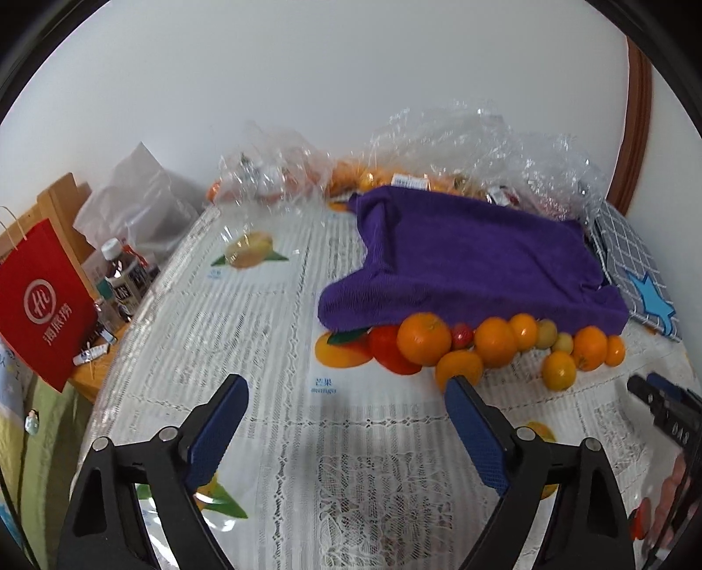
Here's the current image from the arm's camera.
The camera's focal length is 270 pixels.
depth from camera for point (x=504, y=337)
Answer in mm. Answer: Somewhere near 180 millimeters.
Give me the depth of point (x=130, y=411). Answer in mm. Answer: Roughly 149 millimeters.
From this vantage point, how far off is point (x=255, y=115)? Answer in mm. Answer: 383 millimeters or so.
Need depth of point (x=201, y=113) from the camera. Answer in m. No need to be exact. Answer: That's 0.36 meters.
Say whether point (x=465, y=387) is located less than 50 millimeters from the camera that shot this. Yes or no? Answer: no
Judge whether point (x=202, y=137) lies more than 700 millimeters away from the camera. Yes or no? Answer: no
